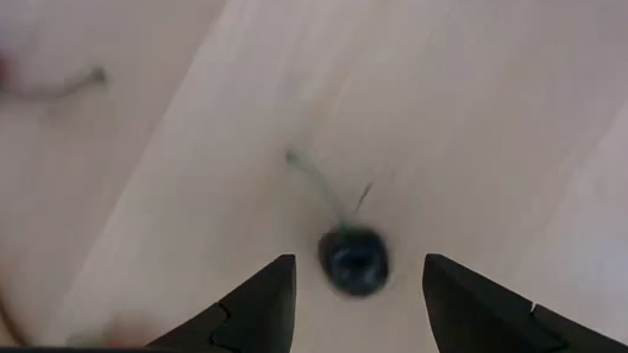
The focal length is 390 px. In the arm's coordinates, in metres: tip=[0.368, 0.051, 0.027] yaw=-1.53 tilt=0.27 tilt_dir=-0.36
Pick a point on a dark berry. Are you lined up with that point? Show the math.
Dark berry: at (353, 258)
Going straight down, the gripper lands at: (338, 253)
Gap right in the picture ≈ 0.004 m
Gap up in the picture ≈ -0.001 m
Picture right, in the arm's axes = (cos(yaw), sin(yaw)) = (cos(-1.53), sin(-1.53)) = (0.041, -0.999)
Picture up, in the arm's axes = (-sin(yaw), cos(yaw)) = (0.999, 0.041)
Move = gap right × picture right + gap up × picture up = 0.004 × (0.041, -0.999) + (-0.001) × (0.999, 0.041) = (-0.001, -0.004) m
New position = tip + move = (0.368, 0.051) + (-0.001, -0.004) = (0.367, 0.047) m
Length of the move = √((-0.001)² + (-0.004)²) = 0.004 m
Lined up (within 0.02 m)? 0.004 < 0.02, so yes
